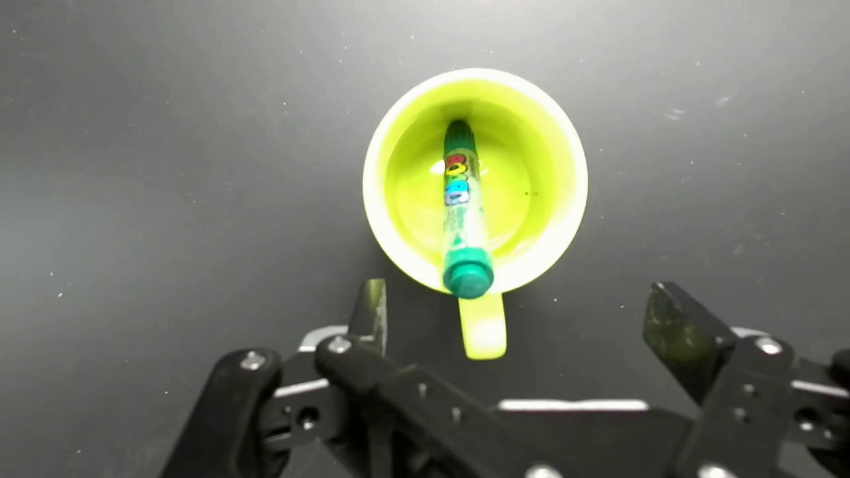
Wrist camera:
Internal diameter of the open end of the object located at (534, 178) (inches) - 3 in
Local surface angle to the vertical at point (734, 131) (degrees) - 90 degrees
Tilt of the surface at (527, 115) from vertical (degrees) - 2 degrees
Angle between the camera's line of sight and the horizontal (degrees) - 87 degrees
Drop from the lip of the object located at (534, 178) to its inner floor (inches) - 4 in
